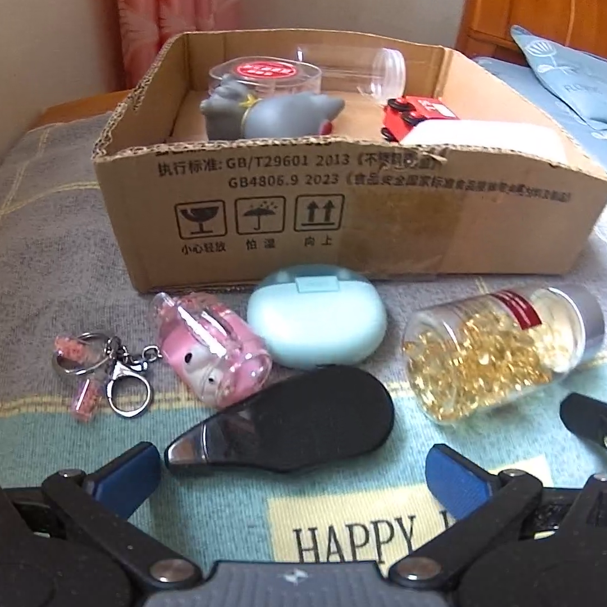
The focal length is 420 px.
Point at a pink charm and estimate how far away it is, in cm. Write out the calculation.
Location: (223, 362)
Edges: (176, 372), (237, 315)
Apparent size = √((237 - 176)² + (372 - 315)²) = 83 px
Real size ≈ 3.1 cm
Distance = focal length × real size / apparent size = 420 × 3.1 / 83 = 15.7 cm
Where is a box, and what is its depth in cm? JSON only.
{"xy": [198, 210], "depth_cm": 15.7}
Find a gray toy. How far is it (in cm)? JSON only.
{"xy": [232, 111], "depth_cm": 20.2}
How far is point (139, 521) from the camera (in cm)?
13.7
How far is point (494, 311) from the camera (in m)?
0.14
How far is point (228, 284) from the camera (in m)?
0.19
